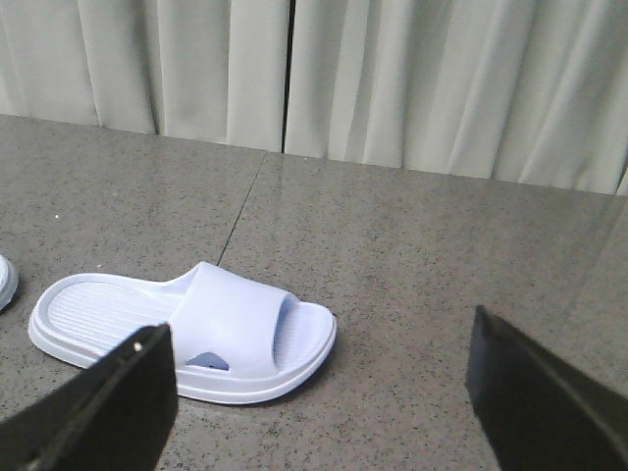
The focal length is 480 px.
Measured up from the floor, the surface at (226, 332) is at 4.4 cm.
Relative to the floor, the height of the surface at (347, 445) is 0.0 cm.
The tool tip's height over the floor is 21.8 cm.
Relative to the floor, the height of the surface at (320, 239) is 0.0 cm.
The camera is 30.5 cm above the floor.
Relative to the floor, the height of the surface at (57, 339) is 2.2 cm.
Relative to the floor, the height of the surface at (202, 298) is 5.6 cm.
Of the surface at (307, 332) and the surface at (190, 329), the surface at (307, 332) is lower.
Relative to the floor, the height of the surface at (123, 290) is 2.7 cm.
